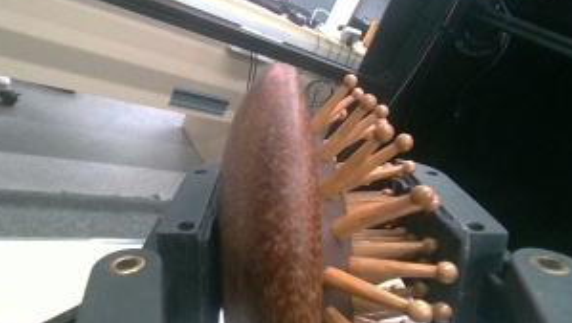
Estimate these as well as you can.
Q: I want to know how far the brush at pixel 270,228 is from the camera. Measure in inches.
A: approx. 2.9 in
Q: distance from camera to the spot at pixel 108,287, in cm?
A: approx. 6.6 cm
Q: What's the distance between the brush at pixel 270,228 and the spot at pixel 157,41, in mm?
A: approx. 1280 mm
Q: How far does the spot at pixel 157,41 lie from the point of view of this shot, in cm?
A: approx. 123.7 cm
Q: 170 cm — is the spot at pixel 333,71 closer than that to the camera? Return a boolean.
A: true
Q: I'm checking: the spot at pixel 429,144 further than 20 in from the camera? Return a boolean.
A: true
